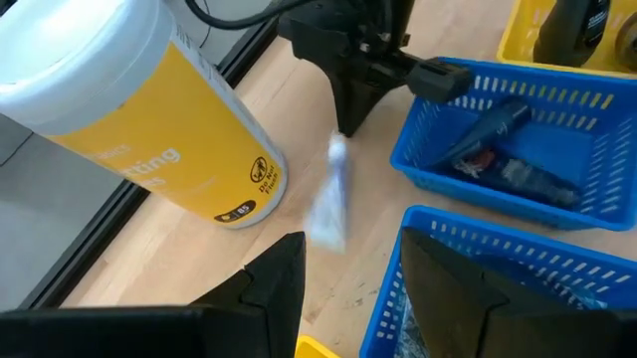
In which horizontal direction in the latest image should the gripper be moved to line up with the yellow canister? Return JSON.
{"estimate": "left"}
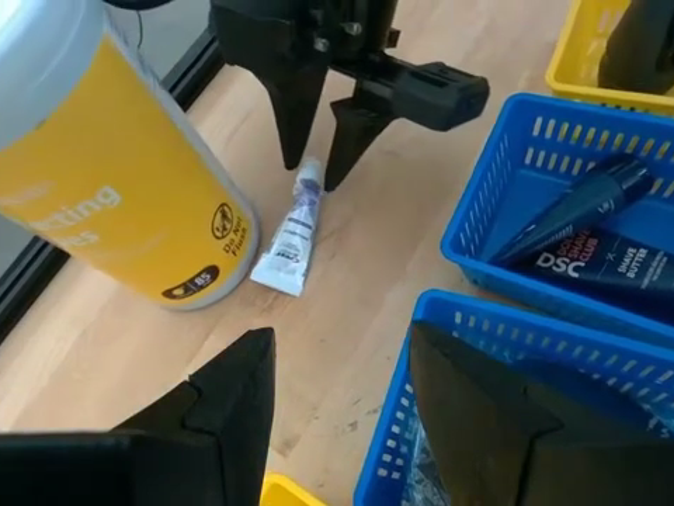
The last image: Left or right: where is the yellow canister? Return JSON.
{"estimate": "left"}
